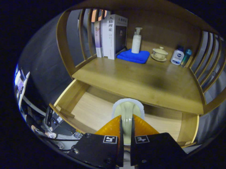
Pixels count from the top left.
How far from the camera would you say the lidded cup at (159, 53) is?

approximately 0.287 meters

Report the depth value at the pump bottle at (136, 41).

approximately 0.324 meters

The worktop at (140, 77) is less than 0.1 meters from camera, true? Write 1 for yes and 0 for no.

0

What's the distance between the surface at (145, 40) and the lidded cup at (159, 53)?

approximately 0.134 meters

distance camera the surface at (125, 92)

approximately 0.200 meters

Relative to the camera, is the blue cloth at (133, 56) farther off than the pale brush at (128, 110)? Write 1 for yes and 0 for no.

1

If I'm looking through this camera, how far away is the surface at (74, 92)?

approximately 0.285 meters

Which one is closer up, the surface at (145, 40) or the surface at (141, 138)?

the surface at (141, 138)

